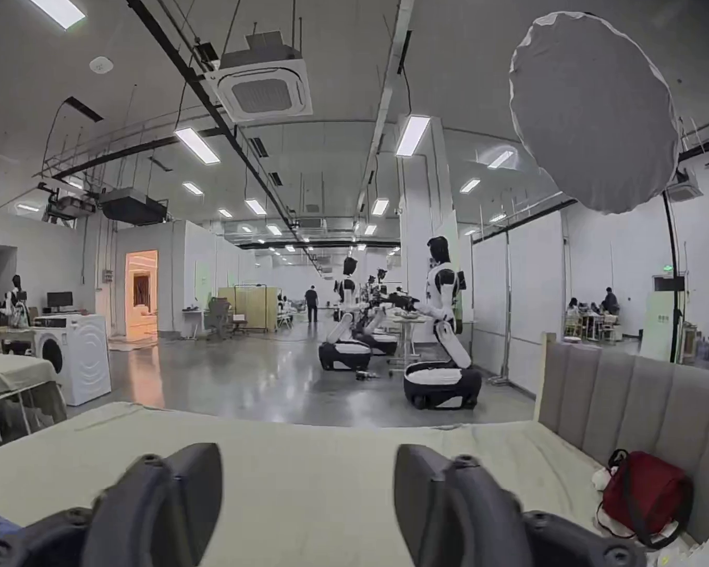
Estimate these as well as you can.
**How far is the white washing machine at 75,360 away from the spot at pixel 375,404, in meters? A rough figure will do.**
About 2.8 metres

